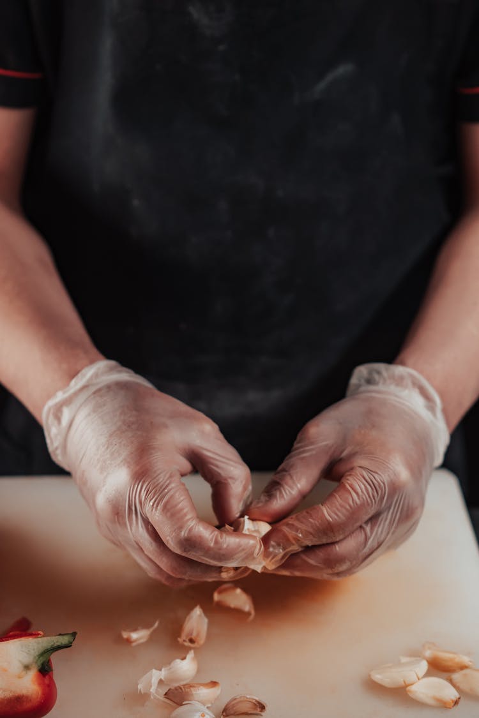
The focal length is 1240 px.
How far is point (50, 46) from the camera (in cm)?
84.6
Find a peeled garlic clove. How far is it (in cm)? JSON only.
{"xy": [399, 673], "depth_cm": 68.8}
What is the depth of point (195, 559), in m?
0.702
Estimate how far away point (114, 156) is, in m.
0.851
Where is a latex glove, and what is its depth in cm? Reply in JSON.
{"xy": [148, 472], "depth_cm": 70.7}
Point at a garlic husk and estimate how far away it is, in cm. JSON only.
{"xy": [169, 675], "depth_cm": 69.2}
